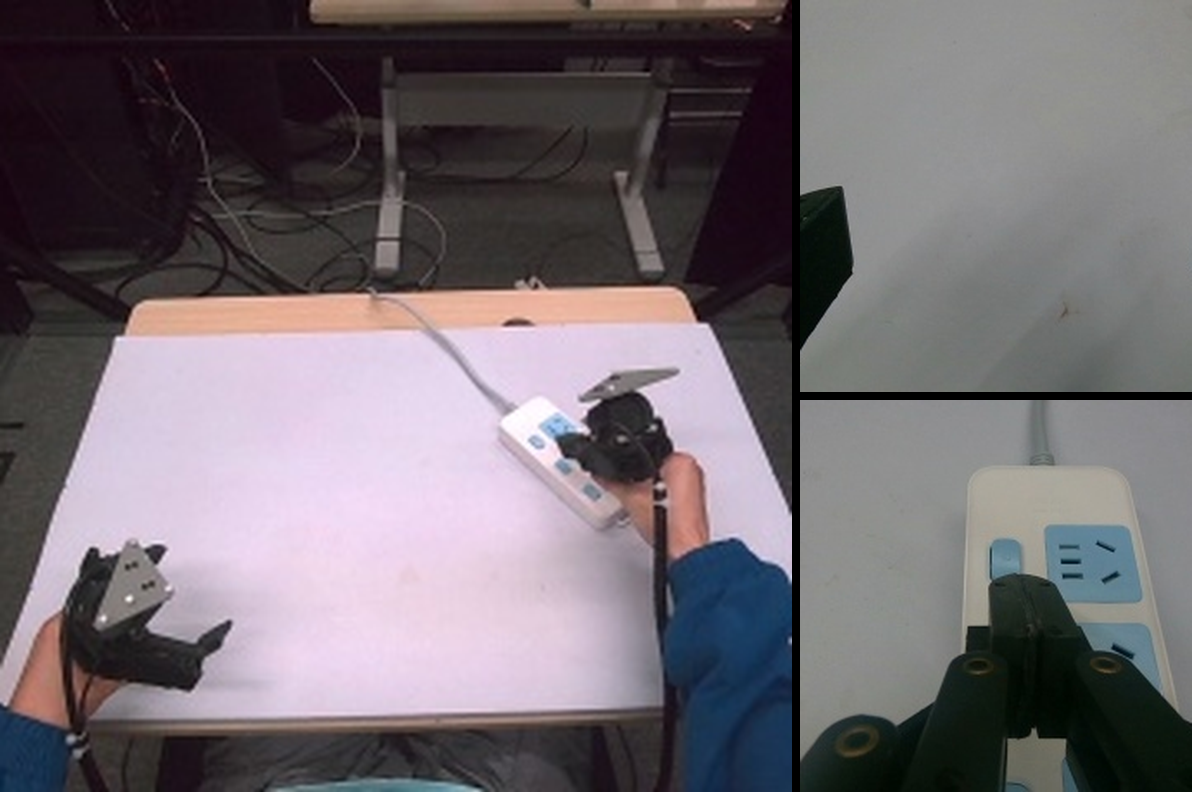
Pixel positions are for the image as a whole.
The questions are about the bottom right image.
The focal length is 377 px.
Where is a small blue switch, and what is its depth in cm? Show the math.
Pixel: (1006, 558)
Endpoints: (990, 559), (1020, 559)
Span in the image = 1020 − 990 = 30 px
Real span ≈ 1.1 cm
Depth = focal length × real span / span in the image = 377 × 1.1 / 30 = 13.8 cm
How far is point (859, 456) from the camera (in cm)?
21.0
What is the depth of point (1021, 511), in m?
0.155
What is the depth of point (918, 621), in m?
0.164
